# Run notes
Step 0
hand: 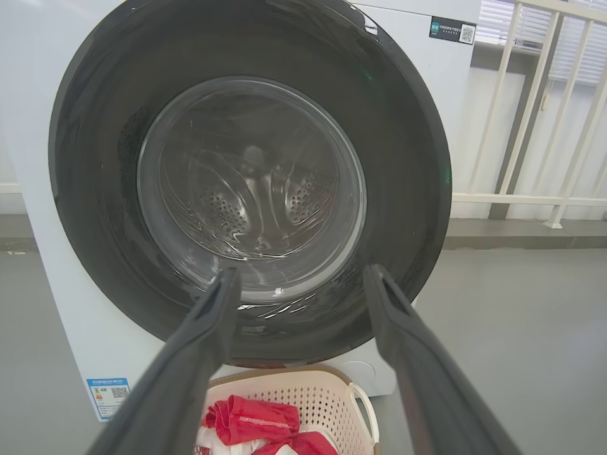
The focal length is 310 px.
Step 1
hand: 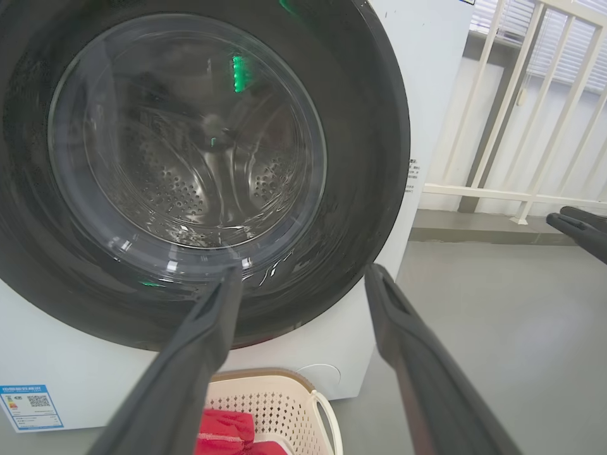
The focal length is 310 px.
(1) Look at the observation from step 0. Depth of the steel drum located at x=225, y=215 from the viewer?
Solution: 500mm.
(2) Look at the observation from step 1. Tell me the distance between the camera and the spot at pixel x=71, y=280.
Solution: 356mm.
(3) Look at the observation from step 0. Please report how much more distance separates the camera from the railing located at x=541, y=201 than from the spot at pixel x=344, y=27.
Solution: 1326mm.
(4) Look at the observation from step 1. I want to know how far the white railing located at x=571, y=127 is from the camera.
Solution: 1612mm.
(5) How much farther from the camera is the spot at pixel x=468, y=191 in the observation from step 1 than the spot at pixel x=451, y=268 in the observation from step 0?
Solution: 322mm.
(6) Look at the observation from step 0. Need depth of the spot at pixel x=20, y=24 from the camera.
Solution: 347mm.
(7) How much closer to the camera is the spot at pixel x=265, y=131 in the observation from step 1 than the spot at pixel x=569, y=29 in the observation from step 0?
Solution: 990mm.
